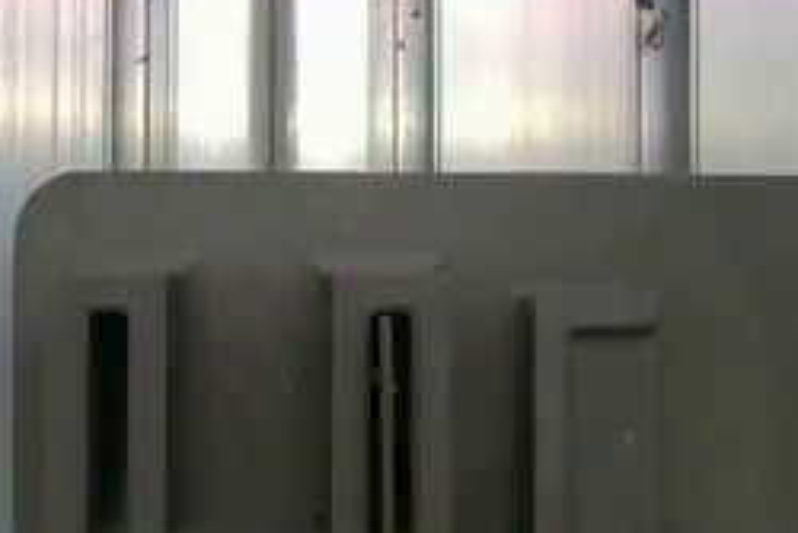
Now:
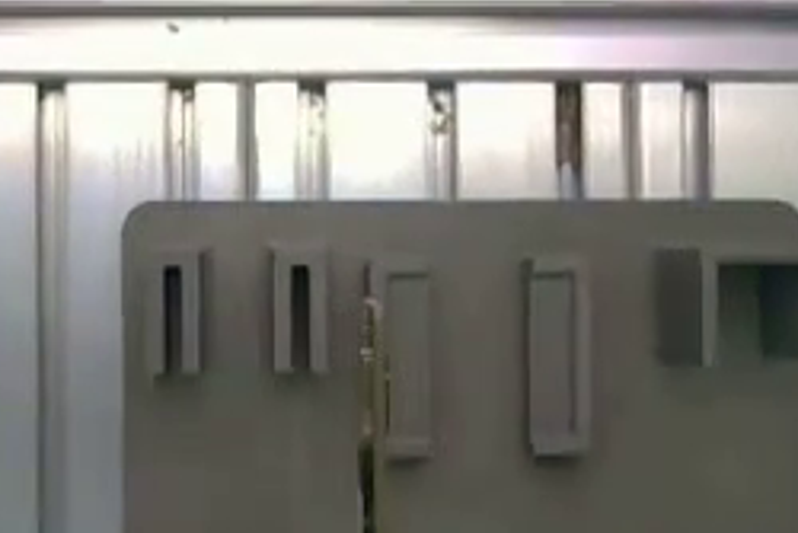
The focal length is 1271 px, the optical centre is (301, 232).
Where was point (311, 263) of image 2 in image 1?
[414, 304]
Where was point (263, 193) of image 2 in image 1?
[304, 157]
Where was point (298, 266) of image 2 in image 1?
[386, 311]
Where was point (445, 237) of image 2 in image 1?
[680, 250]
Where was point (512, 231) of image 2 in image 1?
out of view
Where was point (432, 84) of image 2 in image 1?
out of view
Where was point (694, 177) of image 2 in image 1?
out of view
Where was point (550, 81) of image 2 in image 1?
out of view
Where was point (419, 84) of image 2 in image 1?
out of view
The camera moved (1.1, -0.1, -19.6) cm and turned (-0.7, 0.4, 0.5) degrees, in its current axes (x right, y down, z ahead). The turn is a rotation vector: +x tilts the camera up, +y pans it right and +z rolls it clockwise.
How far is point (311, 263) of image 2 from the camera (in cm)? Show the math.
In image 1: (414, 304)
Lens distortion: small
With the camera's turn undone = (414, 304) rotated by (0.7, -0.4, -0.5) degrees = (406, 287)
Disparity in x = 406 - 311 = 95 px
Pixels from centre = 406 - 301 = 105 px
Depth = (focal length * move right - pixels from centre * move ahead) / disparity = (1271 * 1.1 - 105 * (-19.6)) / 95 = (1398.1 - (-2058)) / 95 = 3456.1 / 95 = 36.4 cm
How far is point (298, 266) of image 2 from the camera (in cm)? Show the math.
In image 1: (386, 311)
Lens distortion: small
With the camera's turn undone = (386, 311) rotated by (0.7, -0.4, -0.5) degrees = (378, 295)
Disparity in x = 378 - 298 = 80 px
Pixels from centre = 378 - 301 = 77 px
Depth = (focal length * move right - pixels from centre * move ahead) / disparity = (1271 * 1.1 - 77 * (-19.6)) / 80 = (1398.1 - (-1509.2)) / 80 = 2907.3 / 80 = 36.3 cm
